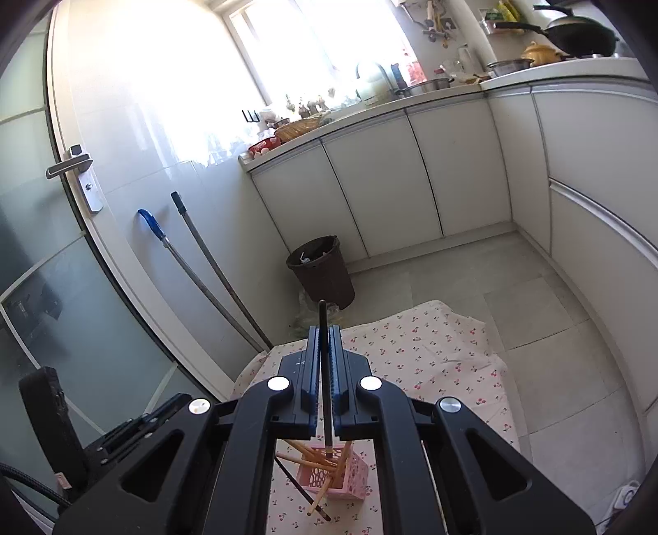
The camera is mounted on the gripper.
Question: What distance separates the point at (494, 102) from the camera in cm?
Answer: 71.3 centimetres

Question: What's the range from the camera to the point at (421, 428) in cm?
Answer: 6.2 centimetres

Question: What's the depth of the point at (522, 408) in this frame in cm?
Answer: 44.8 centimetres

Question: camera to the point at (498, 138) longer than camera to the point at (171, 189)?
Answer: Yes

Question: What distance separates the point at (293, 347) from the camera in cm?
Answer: 68.6 centimetres

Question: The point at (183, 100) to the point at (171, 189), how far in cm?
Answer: 48.4 centimetres

